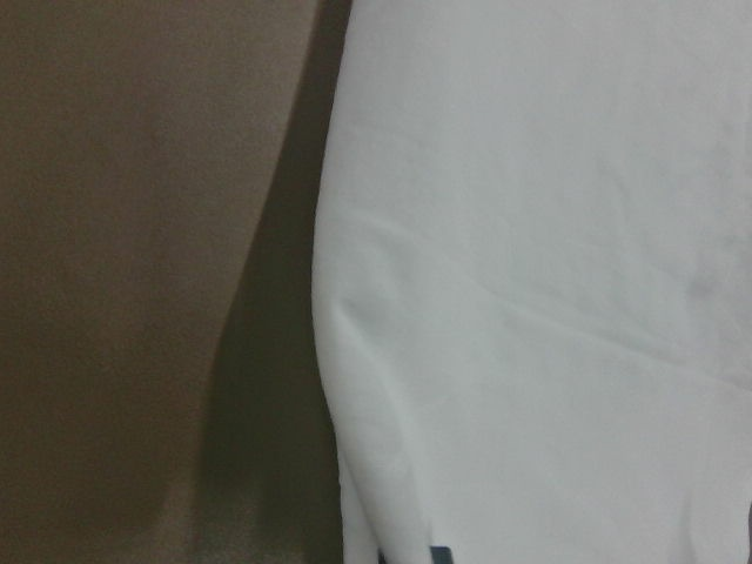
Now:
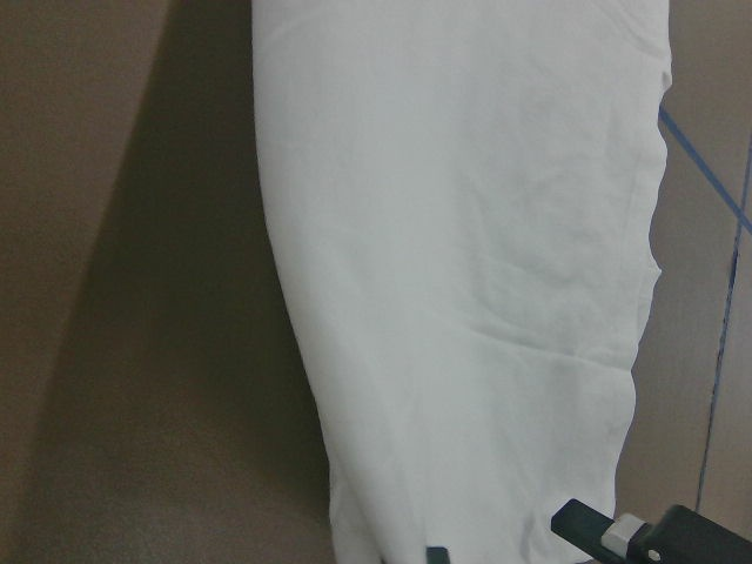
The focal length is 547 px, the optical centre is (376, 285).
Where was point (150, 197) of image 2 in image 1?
[292, 214]
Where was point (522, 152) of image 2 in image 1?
[665, 153]
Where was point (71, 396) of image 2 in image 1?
[209, 444]
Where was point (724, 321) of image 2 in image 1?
out of view
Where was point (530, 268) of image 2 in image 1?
[673, 285]
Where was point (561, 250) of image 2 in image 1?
[703, 264]
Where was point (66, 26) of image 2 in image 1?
[206, 19]
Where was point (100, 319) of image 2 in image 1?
[240, 354]
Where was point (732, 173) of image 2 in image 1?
out of view
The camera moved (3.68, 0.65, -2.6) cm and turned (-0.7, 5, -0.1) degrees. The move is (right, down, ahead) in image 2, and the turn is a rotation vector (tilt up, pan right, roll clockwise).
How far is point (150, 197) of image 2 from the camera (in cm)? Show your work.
Same point in image 1: (292, 214)
Lens distortion: small
Without the rotation = (292, 214) rotated by (0.7, -5, 0.1) degrees = (242, 206)
Shift in x = 242 - 150 = 92 px
Pixels from centre = 242 - 376 = -134 px
Depth = (focal length * move right - pixels from centre * move ahead) / shift = (547 * 3.68 - (-134) * (-2.6)) / 92 = (2012.96 - 348.4) / 92 = 1664.56 / 92 = 18.1 cm
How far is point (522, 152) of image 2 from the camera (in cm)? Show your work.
Same point in image 1: (665, 153)
Lens distortion: small
Without the rotation = (665, 153) rotated by (0.7, -5, 0.1) degrees = (607, 152)
Shift in x = 607 - 522 = 85 px
Pixels from centre = 607 - 376 = 231 px
Depth = (focal length * move right - pixels from centre * move ahead) / shift = (547 * 3.68 - 231 * (-2.6)) / 85 = (2012.96 - (-600.6)) / 85 = 2613.56 / 85 = 30.7 cm
